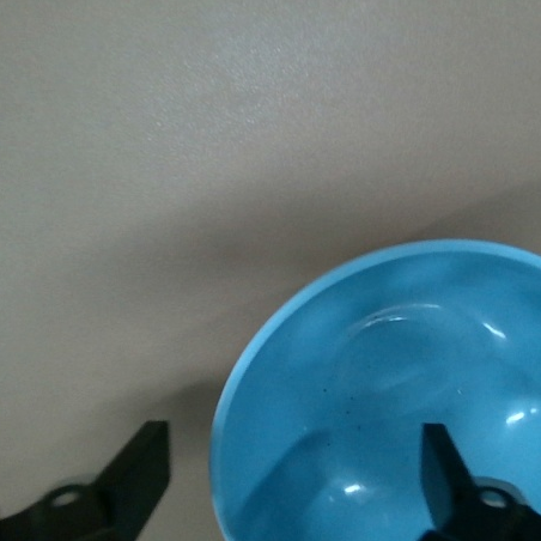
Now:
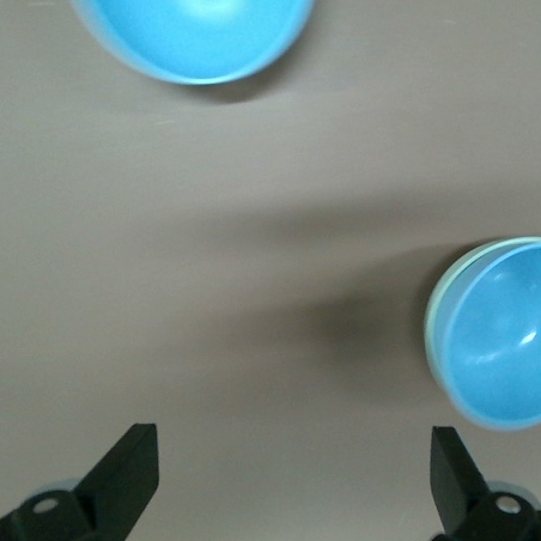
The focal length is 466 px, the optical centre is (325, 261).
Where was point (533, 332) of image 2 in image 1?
out of view
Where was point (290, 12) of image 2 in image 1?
out of view
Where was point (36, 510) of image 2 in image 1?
on the gripper
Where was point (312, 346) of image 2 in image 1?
out of view
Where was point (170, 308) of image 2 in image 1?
[500, 116]
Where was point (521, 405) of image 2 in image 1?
out of view
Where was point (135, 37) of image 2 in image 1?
out of view
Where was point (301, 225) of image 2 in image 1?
out of view
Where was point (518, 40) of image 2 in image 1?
out of view
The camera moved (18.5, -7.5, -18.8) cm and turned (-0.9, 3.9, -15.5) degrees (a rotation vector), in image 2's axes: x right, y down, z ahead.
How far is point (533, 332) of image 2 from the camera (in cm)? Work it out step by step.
Same point in image 1: out of view, so can't triangulate
Depth ≈ 37.6 cm
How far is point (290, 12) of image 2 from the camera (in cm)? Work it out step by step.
Same point in image 1: out of view, so can't triangulate
Depth ≈ 28.4 cm
